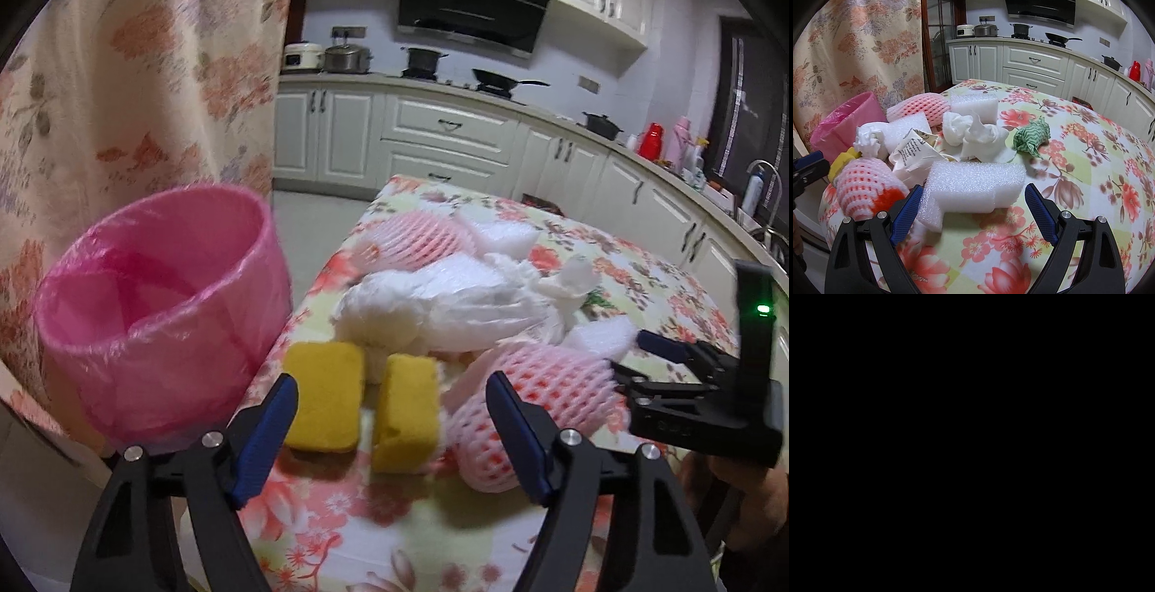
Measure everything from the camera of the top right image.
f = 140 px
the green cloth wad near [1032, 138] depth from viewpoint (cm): 17.9
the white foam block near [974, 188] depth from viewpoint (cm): 11.3
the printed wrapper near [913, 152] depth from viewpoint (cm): 14.5
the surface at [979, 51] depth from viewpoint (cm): 140.5
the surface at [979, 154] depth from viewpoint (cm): 17.4
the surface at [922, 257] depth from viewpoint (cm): 10.7
